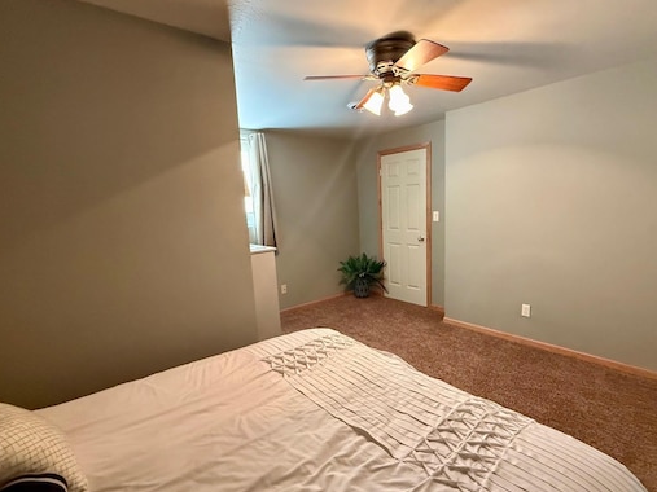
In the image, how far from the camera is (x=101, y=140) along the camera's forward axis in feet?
5.48

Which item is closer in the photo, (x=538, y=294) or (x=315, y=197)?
(x=538, y=294)

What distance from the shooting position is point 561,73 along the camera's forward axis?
244cm

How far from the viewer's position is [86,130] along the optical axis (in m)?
1.63

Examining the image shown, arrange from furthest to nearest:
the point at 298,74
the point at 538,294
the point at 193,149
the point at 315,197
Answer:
the point at 315,197, the point at 538,294, the point at 298,74, the point at 193,149

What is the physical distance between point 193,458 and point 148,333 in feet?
3.19

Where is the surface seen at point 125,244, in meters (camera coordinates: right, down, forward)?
(-1.02, 0.00, 1.74)

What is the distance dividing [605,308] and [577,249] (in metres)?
0.51

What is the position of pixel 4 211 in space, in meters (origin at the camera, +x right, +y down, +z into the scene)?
(-1.34, -0.14, 1.47)

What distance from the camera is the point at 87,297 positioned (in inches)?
65.0

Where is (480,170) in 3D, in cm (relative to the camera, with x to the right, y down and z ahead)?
(149, -73, 319)

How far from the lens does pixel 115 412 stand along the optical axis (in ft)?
4.22

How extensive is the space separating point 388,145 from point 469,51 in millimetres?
2339

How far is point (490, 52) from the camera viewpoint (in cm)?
211

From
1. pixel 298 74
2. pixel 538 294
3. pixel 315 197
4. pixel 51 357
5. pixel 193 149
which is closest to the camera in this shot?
pixel 51 357

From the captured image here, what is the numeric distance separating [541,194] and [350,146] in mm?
2747

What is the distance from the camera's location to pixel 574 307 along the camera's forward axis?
106 inches

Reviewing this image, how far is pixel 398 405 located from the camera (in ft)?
3.98

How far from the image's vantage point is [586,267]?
2.60 m

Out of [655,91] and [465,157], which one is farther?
[465,157]

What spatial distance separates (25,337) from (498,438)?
195 cm

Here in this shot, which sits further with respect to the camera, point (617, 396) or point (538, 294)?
point (538, 294)

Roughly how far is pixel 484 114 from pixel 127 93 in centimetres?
286
